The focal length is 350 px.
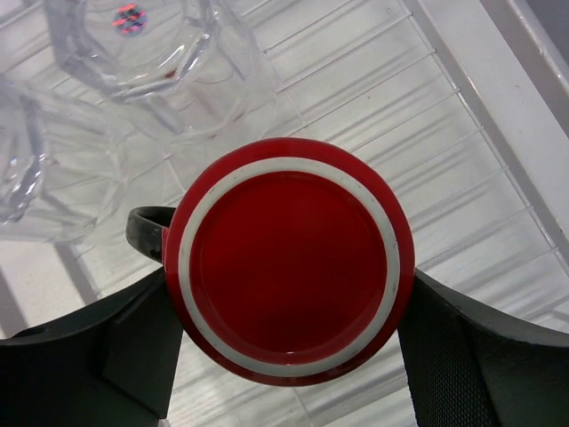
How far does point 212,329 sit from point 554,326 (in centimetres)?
23.9

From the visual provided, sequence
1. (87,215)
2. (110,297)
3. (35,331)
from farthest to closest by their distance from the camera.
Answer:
(87,215)
(110,297)
(35,331)

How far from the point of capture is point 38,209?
13.8 cm

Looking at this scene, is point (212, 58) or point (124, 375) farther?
point (212, 58)

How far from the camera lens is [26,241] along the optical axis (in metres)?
0.27

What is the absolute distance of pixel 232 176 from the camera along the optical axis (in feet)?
0.35

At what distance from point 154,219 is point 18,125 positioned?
6.4cm

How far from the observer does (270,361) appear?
0.11 m

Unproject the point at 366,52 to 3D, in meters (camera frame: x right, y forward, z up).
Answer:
(0.054, 0.250, 0.120)

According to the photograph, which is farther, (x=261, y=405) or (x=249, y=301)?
(x=261, y=405)

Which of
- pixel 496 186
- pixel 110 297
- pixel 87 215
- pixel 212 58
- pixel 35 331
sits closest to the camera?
pixel 35 331

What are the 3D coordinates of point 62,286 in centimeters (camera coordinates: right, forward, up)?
(-17.8, 26.9, -5.3)

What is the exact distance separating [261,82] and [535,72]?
0.626 feet

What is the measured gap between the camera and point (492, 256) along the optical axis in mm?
238

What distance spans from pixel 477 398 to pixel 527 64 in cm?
25.0

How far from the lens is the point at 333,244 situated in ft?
0.37

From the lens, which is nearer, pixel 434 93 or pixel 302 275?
pixel 302 275

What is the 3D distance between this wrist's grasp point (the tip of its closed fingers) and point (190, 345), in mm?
151

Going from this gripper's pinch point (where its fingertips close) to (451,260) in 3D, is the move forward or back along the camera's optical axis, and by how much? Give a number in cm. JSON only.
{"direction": "forward", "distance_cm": 9.1}

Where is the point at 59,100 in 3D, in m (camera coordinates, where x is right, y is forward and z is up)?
(-0.184, 0.273, 0.093)

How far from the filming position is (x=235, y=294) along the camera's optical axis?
117 millimetres

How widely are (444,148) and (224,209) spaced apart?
189 millimetres

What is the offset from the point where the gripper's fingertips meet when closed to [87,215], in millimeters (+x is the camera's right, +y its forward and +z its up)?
(-98, 20, 20)

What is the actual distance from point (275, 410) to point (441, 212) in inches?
7.26

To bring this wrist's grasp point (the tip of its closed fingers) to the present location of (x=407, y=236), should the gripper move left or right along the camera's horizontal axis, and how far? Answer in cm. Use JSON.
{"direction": "right", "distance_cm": 3.8}

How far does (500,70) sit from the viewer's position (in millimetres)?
240

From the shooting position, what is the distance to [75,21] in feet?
0.42
